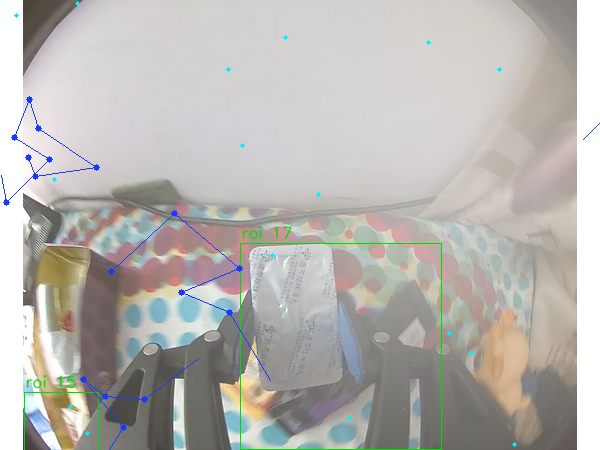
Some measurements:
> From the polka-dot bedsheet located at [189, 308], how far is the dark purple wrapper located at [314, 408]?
0.120 meters.
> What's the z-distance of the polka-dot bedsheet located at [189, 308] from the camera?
0.144 meters.
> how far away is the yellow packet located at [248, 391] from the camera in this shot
0.119 meters.
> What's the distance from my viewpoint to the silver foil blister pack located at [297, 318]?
0.097 meters.
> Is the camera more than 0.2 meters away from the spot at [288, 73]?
No.
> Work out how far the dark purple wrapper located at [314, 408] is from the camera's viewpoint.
0.113 meters.
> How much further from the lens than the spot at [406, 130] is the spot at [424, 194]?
0.026 meters.
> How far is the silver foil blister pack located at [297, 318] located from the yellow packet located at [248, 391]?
0.082 meters.
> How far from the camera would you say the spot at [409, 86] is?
0.120 meters.
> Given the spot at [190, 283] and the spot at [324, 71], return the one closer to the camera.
The spot at [324, 71].
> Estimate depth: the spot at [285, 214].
0.177 meters.
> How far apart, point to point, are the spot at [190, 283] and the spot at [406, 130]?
0.230 meters.
